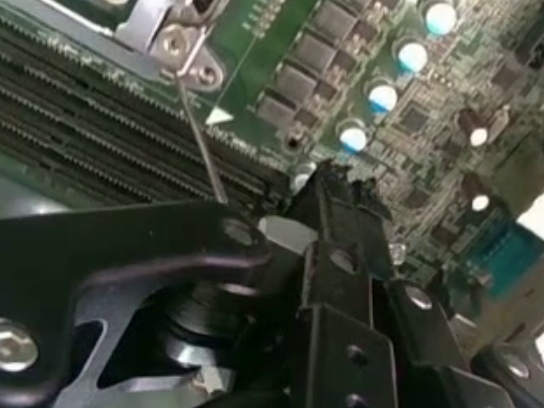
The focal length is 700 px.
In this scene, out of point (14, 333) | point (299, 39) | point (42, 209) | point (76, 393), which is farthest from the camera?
point (42, 209)

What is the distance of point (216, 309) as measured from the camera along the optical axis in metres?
0.11

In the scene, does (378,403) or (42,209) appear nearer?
(378,403)

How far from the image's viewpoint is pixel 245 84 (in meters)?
0.20

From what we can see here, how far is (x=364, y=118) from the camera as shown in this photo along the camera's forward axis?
20.6 cm

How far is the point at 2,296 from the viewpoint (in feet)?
0.25

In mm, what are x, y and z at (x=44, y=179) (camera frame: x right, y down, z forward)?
(-71, -7, 221)

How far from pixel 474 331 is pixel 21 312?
16.9cm

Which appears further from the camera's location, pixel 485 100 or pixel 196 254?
pixel 485 100

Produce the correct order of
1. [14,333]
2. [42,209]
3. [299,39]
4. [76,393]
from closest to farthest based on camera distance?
[14,333]
[76,393]
[299,39]
[42,209]

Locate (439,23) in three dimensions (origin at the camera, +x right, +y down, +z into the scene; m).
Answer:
(0.044, -0.047, 0.184)

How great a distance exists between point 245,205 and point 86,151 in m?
0.05

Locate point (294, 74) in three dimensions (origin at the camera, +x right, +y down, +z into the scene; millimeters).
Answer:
(6, -36, 195)

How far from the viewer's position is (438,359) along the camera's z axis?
0.10 meters

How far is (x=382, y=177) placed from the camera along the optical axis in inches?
8.54

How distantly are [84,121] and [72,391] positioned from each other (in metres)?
0.13

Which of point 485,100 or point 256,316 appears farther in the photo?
point 485,100

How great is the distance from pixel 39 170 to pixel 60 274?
146mm

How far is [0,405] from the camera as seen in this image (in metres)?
0.06

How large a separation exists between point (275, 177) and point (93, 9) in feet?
0.23

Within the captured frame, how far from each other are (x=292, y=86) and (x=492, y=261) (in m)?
0.09

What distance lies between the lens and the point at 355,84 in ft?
0.66

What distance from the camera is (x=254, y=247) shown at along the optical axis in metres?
0.11
